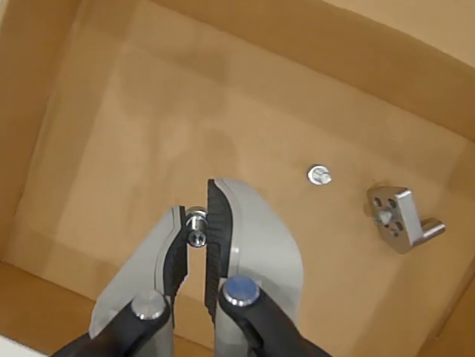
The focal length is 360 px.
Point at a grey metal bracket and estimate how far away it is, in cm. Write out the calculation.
Location: (402, 218)
Endpoints: (389, 185), (420, 244)
Size in pixels = sqrt((420 - 389)**2 + (244 - 185)**2) = 67 px
Actual size ~ 3.9 cm
Depth = focal length * actual size / size in pixels = 360 * 3.9 / 67 = 21.0 cm
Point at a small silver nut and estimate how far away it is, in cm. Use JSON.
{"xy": [319, 176], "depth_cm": 23.2}
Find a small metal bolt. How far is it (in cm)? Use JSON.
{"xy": [195, 229], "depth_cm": 12.5}
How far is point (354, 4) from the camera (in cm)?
15.9
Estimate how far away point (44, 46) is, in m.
0.202
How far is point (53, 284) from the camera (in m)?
0.252
